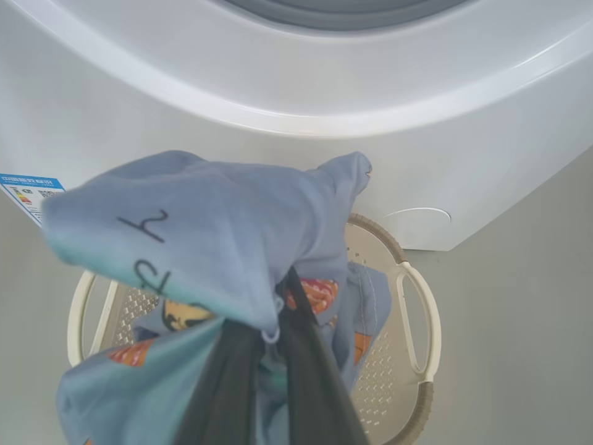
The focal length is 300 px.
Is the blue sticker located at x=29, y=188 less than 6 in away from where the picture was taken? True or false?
False.
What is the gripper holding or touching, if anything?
Light blue fabric
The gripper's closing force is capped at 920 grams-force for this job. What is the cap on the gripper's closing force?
The closing force is capped at 920 grams-force.
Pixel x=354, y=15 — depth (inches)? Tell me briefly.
The depth is 7.4 in.
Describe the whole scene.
A white appliance with a large round rim, probably a washing machine, stands on a grey floor with a blue and white label on its left side. In front of it is a cream basket with handles, with bluish fabric that has orange and yellow printed patches. Dark, blurry gripper fingers reach in from the bottom and pinch part of the light blue fabric.
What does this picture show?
A gripper holds up a light blue piece of fabric over a cream basket in front of a white appliance with a round front, likely a washing machine.
